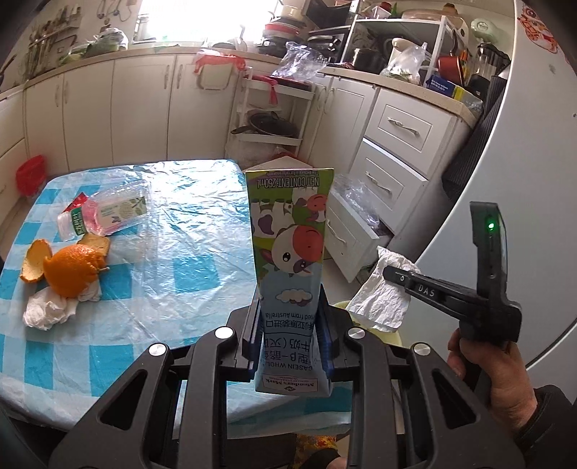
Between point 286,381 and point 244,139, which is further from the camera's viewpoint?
point 244,139

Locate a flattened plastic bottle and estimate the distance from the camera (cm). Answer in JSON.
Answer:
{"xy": [108, 213], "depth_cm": 22.8}

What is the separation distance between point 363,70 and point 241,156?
0.833 m

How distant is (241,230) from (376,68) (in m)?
1.167

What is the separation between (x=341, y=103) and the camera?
33.18 inches

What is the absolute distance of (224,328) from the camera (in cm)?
7.9

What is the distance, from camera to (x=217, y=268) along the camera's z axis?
26.6 cm

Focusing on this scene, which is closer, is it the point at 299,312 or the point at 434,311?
the point at 299,312

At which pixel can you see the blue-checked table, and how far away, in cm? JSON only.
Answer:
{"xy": [151, 231], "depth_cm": 28.4}

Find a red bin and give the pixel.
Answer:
(30,173)

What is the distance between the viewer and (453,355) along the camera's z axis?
0.446ft

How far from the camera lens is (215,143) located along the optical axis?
1.216 metres

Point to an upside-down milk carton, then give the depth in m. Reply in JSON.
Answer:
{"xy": [288, 249], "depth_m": 0.085}

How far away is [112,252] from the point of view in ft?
0.765

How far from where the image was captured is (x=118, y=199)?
0.237m

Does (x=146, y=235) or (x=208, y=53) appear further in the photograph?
(x=208, y=53)

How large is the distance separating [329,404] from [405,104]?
2.618 ft

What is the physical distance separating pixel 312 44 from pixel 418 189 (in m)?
1.409

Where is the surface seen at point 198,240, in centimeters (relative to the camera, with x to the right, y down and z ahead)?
(-12.4, 0.8, 29.4)

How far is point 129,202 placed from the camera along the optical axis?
0.813ft

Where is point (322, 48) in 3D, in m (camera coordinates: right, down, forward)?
(0.239, -1.259, 1.101)
